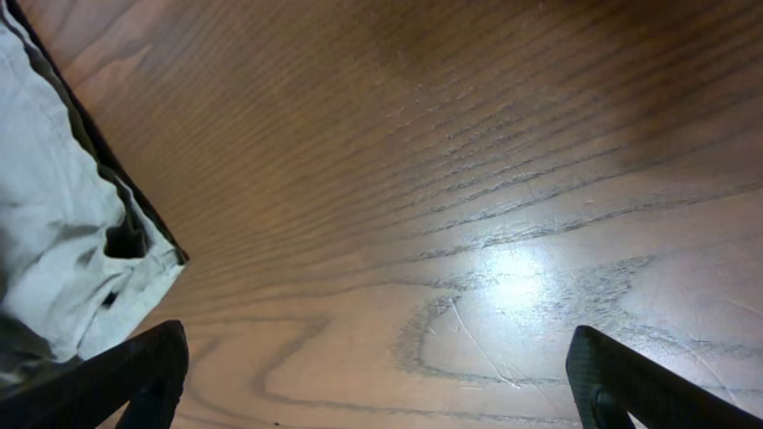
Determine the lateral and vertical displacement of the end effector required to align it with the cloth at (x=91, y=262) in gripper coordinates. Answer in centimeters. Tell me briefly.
Move 22.9 cm to the left and 9.1 cm down.
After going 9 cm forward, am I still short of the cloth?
Yes.
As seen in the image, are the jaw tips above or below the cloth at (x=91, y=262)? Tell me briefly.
In the image, the jaw tips are below the cloth at (x=91, y=262).
